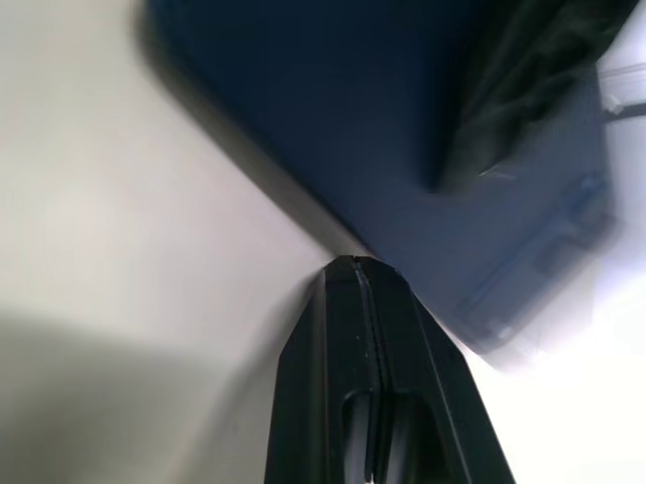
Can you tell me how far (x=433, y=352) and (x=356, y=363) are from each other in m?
0.01

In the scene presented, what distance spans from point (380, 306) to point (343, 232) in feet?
0.08

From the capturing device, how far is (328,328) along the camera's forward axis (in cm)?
6.4

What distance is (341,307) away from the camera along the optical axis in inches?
2.67

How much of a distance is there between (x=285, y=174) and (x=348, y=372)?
41mm

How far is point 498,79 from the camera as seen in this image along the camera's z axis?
0.07 metres

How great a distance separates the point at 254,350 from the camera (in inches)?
3.61

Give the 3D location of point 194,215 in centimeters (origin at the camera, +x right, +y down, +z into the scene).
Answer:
(-2.4, -0.5, 7.7)

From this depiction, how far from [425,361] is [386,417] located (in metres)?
0.01

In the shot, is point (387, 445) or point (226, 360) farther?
point (226, 360)

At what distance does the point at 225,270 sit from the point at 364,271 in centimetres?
2.9

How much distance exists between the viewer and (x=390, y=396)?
5.5 centimetres

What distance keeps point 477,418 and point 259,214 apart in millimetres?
54

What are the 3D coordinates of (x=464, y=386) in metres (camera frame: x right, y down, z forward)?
(0.022, 0.022, 0.060)

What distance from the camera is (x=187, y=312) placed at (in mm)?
85

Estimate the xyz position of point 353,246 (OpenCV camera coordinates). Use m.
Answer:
(0.008, 0.001, 0.091)

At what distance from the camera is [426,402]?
0.06 m

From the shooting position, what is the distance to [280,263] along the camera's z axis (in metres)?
0.09

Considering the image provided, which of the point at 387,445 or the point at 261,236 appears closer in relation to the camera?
the point at 387,445

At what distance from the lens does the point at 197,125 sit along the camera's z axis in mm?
74
